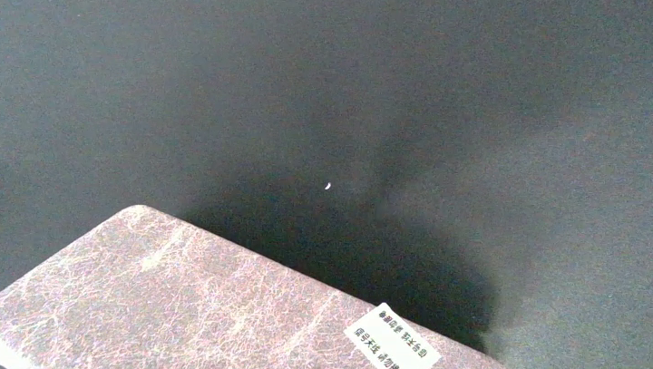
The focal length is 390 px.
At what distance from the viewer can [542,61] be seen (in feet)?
0.425

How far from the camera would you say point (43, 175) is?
0.705 ft

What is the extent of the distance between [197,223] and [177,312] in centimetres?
6.0

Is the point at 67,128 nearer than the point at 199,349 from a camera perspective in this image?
No

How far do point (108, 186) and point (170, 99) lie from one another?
59 millimetres

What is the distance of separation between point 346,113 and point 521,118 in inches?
2.52

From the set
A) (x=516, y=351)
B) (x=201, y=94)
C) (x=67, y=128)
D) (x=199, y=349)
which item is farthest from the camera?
(x=67, y=128)

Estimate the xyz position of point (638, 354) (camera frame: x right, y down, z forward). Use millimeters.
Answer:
(111, 60, 135)

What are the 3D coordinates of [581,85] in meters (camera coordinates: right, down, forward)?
(0.086, -0.033, 0.127)

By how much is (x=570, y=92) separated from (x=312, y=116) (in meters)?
0.094

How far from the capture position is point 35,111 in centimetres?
20.9

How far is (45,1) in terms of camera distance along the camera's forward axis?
19.5 cm

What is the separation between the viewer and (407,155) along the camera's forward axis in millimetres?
150

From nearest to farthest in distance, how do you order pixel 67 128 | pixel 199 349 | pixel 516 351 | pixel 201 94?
pixel 199 349
pixel 516 351
pixel 201 94
pixel 67 128

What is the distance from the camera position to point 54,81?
20.1cm

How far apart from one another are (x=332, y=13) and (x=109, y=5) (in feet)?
0.361

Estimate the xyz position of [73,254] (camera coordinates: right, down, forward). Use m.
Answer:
(-0.094, 0.026, 0.148)

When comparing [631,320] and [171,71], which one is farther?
[171,71]

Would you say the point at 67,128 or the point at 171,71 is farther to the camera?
the point at 67,128

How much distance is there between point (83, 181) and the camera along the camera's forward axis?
8.12 inches

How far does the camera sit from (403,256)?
157 millimetres

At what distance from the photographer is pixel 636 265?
0.429 ft
